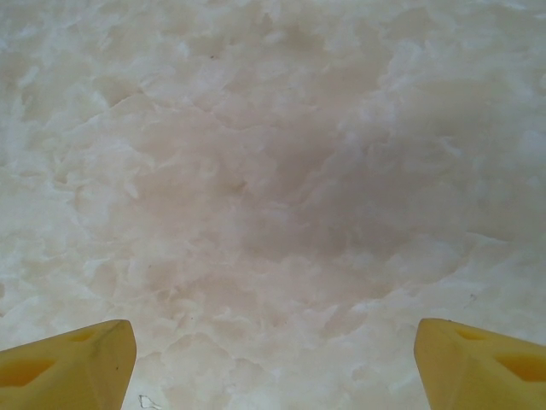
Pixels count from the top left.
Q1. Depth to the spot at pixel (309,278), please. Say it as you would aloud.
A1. twenty-two centimetres

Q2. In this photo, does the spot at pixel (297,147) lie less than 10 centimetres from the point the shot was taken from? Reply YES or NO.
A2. NO

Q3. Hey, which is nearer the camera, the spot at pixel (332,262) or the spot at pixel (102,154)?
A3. the spot at pixel (332,262)

